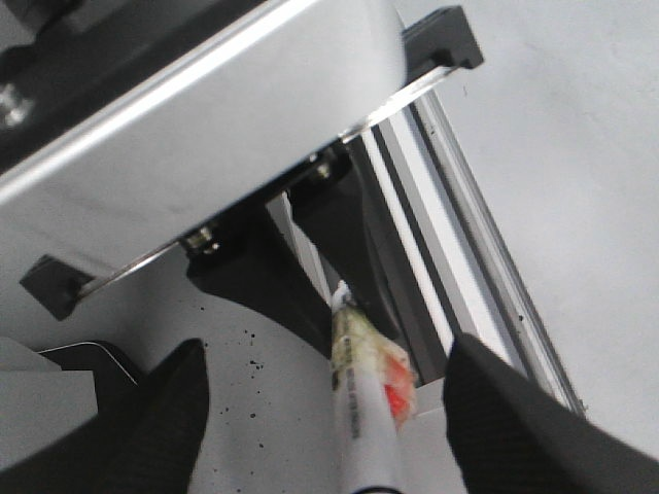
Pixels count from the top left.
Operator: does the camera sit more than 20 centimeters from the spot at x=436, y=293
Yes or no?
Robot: yes
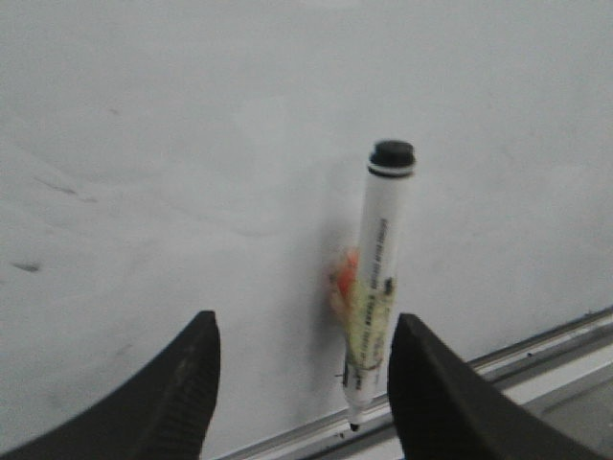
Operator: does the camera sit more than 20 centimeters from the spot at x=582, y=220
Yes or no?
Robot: yes
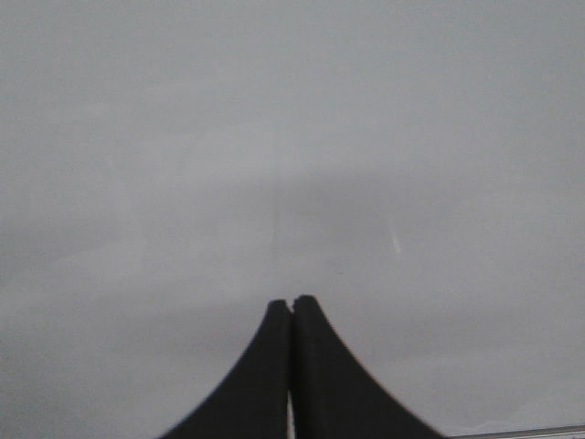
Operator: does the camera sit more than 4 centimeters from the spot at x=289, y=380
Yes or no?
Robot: yes
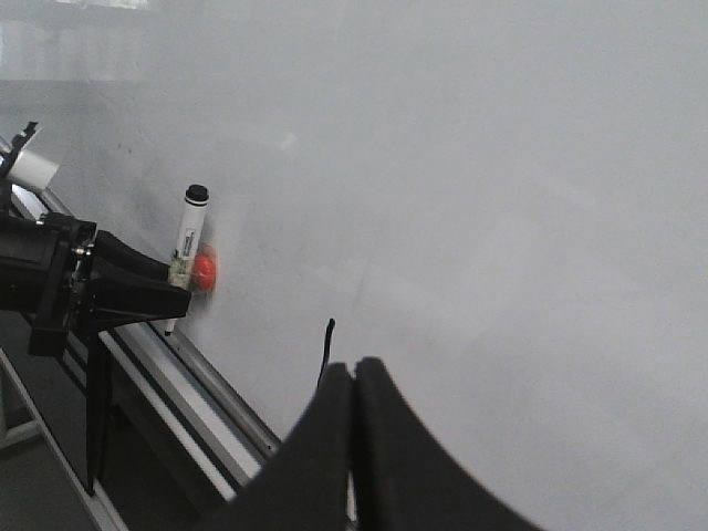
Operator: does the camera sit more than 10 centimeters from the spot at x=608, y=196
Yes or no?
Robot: yes
